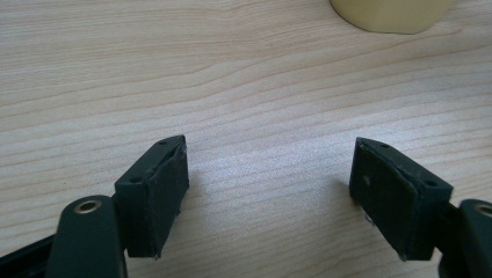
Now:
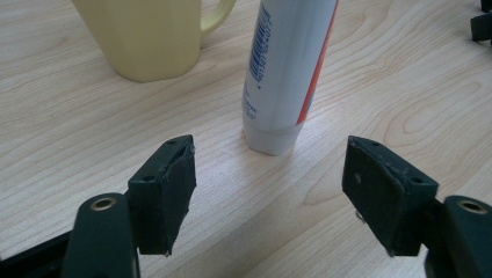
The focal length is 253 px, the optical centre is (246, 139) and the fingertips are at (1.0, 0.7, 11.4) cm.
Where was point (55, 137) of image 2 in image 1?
[277, 69]
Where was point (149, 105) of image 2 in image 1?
[379, 60]
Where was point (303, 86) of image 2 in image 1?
out of view
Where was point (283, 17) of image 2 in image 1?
out of view
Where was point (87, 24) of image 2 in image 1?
out of view
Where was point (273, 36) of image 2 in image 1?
out of view
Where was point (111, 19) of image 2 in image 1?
out of view
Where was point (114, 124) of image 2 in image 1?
[339, 71]
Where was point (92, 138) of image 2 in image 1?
[316, 80]
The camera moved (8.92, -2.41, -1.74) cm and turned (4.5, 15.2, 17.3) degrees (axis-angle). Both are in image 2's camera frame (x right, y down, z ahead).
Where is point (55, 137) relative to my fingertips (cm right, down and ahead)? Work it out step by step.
Match in image 1: (277, 69)
Lens distortion: small
Corrected for the turn = (277, 69) rotated by (-4.5, -15.2, -17.3) degrees = (191, 93)
Shift in x = 191 - 55 = 136 px
Pixels from centre = 191 - 246 = -55 px
Depth = (focal length * move right - pixels from centre * move ahead) / shift = (253 * 8.92 - (-55) * (-1.74)) / 136 = (2256.76 - 95.7) / 136 = 2161.06 / 136 = 15.9 cm
Right of the camera ~ -12.2 cm
Down from the camera ~ -0.1 cm
Offset = (right, down, depth) - fingertips = (-12.2, -0.1, 15.9) - (1.0, 0.7, 11.4) = (-13.2, -0.8, 4.5) cm
Between the fingers? no
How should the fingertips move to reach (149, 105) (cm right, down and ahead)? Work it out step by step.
Match in image 1: (379, 60)
Lens distortion: small
Corrected for the turn = (379, 60) rotated by (-4.5, -15.2, -17.3) degrees = (278, 64)
Shift in x = 278 - 149 = 129 px
Pixels from centre = 278 - 246 = 32 px
Depth = (focal length * move right - pixels from centre * move ahead) / shift = (253 * 8.92 - 32 * (-1.74)) / 129 = (2256.76 - (-55.68)) / 129 = 2312.44 / 129 = 17.9 cm
Right of the camera = (x - centre x) * depth / focal length = (149 - 246) * 17.9 / 253 = -6.9 cm
Down from the camera = (y - centre y) * depth / focal length = (105 - 139) * 17.9 / 253 = -2.4 cm
Offset = (right, down, depth) - fingertips = (-6.9, -2.4, 17.9) - (1.0, 0.7, 11.4) = (-7.9, -3.1, 6.5) cm
Between the fingers? no
